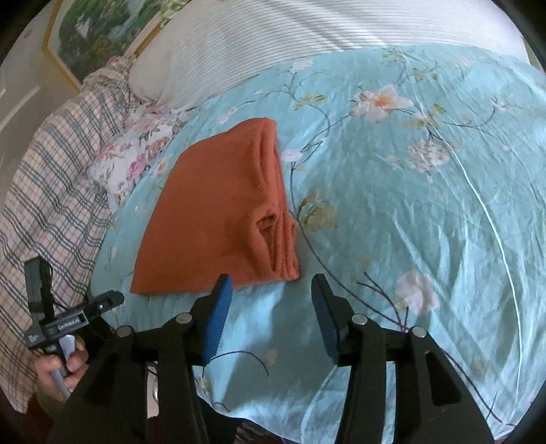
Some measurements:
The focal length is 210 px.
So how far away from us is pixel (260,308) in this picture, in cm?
17.6 centimetres
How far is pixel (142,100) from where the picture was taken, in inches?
25.3 inches
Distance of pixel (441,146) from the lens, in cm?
15.1 centimetres
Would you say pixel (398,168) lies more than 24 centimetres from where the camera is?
no
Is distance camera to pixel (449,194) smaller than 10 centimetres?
no
